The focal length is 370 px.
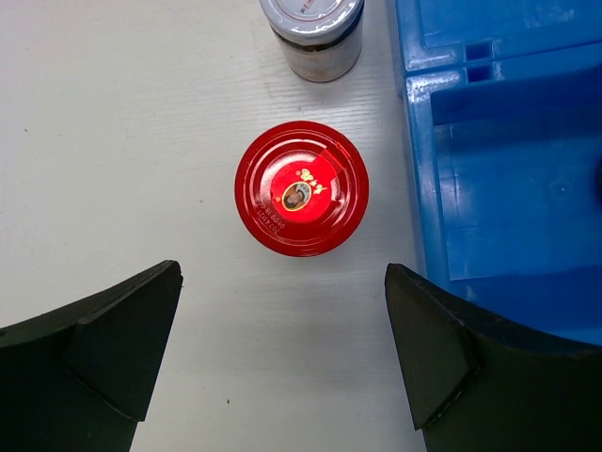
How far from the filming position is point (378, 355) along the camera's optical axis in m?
0.32

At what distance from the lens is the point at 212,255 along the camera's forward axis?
33.2 cm

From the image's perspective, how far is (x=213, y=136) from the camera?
1.048 ft

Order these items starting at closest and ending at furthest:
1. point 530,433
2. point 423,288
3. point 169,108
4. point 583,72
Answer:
point 530,433, point 423,288, point 583,72, point 169,108

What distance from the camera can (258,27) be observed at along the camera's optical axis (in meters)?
0.30

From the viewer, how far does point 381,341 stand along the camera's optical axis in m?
0.32

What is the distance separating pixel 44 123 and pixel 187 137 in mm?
143

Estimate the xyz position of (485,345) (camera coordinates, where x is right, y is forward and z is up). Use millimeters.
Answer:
(37, 70, -22)

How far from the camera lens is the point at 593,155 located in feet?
0.90

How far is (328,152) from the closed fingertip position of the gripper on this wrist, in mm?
63

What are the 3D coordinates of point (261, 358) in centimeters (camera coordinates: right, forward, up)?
(-2.9, 33.6, -11.7)

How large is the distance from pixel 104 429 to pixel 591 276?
12.75 inches

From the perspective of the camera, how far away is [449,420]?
8.7cm

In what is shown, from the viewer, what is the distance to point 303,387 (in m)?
0.33

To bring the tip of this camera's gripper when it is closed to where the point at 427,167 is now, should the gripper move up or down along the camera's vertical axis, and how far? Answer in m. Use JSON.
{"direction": "up", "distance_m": 0.049}

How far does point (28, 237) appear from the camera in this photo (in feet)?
1.18

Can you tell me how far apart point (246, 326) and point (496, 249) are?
22.0 centimetres

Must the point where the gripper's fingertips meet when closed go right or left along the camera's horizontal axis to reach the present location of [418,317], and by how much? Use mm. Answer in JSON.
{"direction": "right", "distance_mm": 42}

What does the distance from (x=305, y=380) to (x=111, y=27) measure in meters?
0.36

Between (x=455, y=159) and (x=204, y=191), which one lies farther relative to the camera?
(x=204, y=191)

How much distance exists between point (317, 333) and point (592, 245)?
0.23 meters

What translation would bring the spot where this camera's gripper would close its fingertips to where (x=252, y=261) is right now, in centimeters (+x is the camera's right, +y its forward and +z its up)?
(-3.1, 17.7, -1.1)

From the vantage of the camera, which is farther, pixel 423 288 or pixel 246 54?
pixel 246 54

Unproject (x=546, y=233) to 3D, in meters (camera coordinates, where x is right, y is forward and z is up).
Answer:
(0.197, 0.285, -0.003)

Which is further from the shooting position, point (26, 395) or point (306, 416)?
point (306, 416)

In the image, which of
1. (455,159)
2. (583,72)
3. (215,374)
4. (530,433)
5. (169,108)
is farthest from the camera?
(215,374)

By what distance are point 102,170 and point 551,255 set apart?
390 mm
